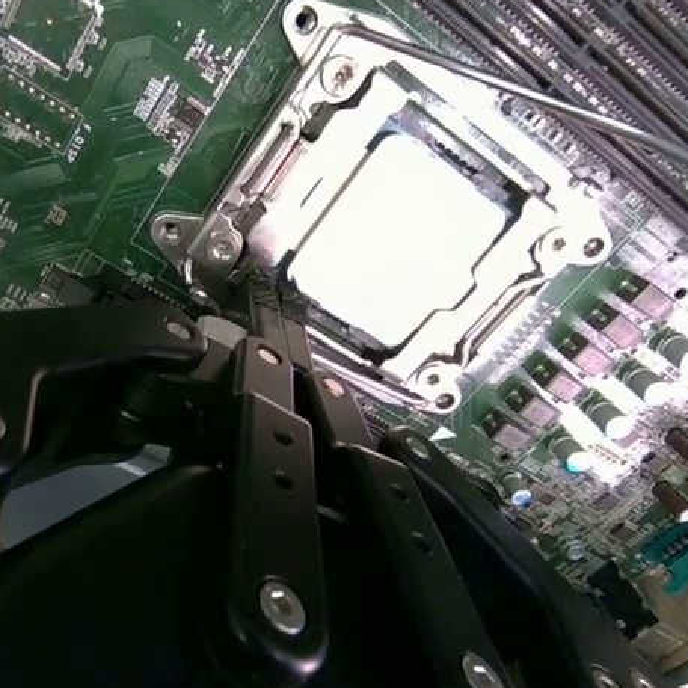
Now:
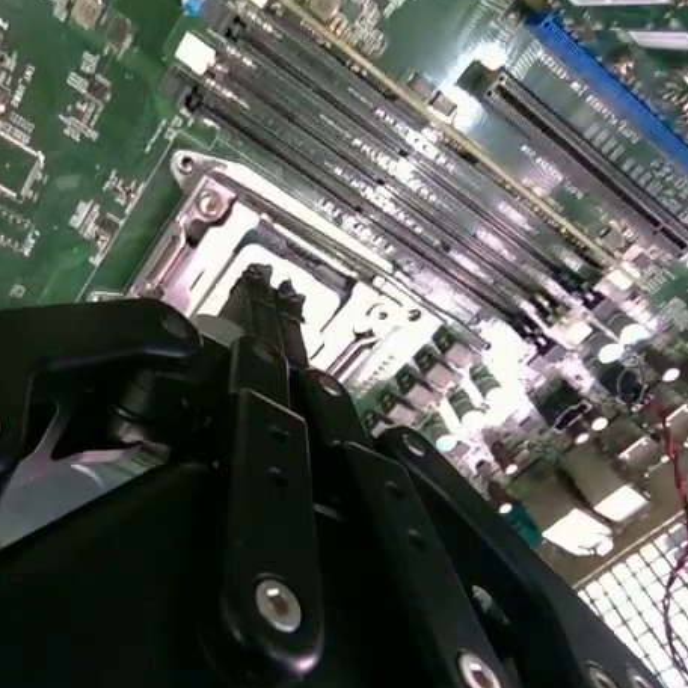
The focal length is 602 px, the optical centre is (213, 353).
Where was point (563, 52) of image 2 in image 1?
out of view
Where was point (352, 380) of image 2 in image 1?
[500, 342]
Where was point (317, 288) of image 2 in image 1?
[476, 204]
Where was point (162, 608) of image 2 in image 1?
on the gripper
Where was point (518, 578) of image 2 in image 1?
on the gripper
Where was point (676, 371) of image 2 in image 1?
out of view
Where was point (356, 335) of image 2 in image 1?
[518, 275]
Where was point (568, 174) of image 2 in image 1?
out of view
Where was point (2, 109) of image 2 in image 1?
out of view
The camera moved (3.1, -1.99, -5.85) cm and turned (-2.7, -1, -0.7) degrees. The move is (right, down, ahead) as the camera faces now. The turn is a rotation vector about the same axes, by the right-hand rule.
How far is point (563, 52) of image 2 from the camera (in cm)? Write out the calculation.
In image 1: out of view, so can't triangulate
Estimated depth: about 16.2 cm
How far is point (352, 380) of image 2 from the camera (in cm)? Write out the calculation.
In image 1: (500, 342)
Lens distortion: small
Without the rotation = (500, 342) rotated by (2.7, 1, 0.7) degrees = (514, 317)
Disparity in x = 514 - 352 = 162 px
Pixels from centre = 514 - 213 = 301 px
Depth = (focal length * move right - pixels from centre * move ahead) / disparity = (602 * 3.1 - 301 * (-5.85)) / 162 = (1866.2 - (-1760.85)) / 162 = 3627.05 / 162 = 22.4 cm
